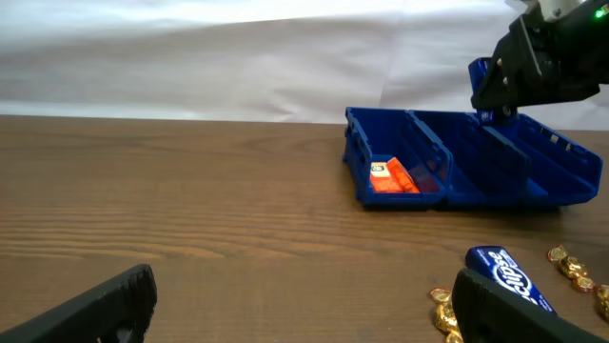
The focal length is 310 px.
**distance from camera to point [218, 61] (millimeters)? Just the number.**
561

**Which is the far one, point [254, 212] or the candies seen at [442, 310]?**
point [254, 212]

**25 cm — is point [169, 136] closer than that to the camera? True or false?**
false

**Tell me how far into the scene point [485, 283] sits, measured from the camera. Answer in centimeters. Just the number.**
8.2

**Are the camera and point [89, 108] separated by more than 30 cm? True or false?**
true

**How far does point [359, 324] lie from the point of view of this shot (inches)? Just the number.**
10.5

